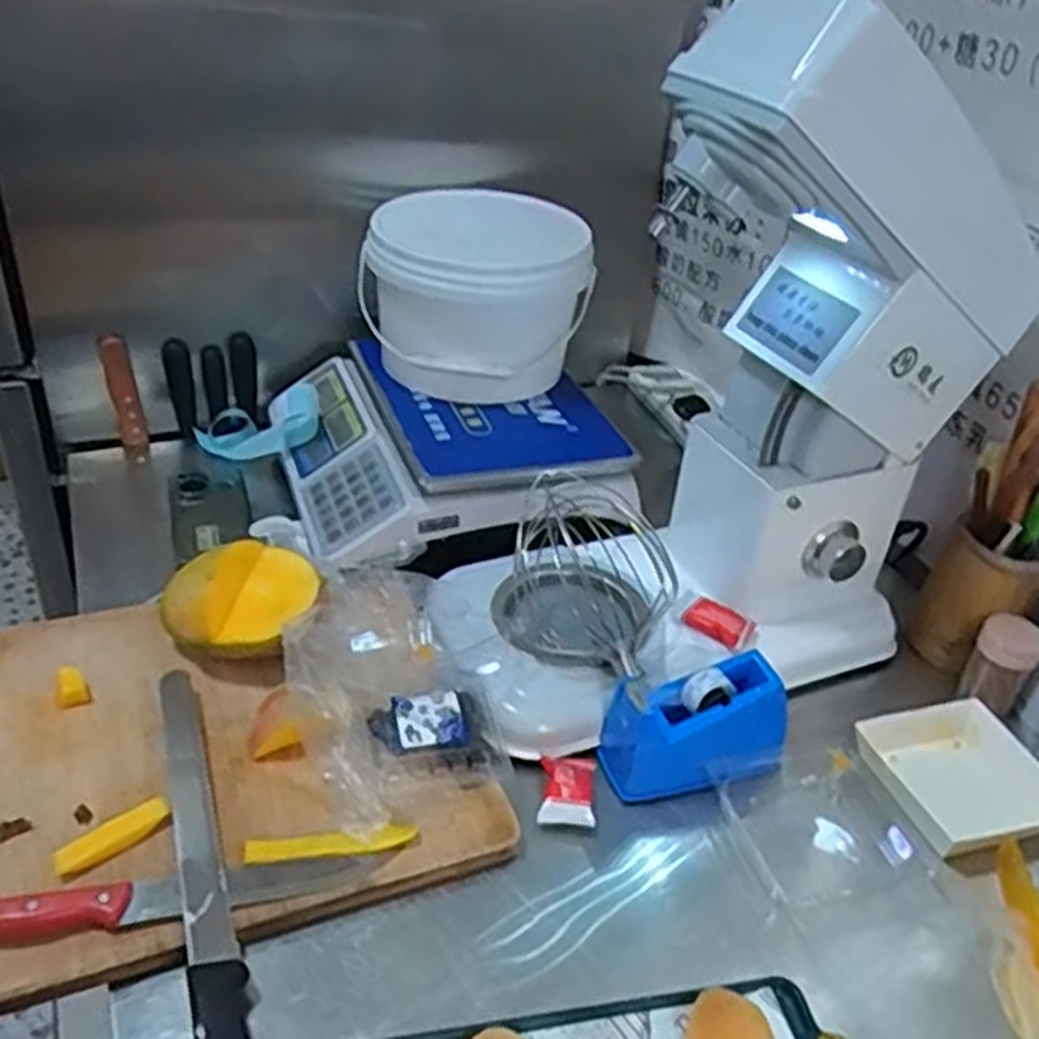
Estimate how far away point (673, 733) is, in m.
0.709
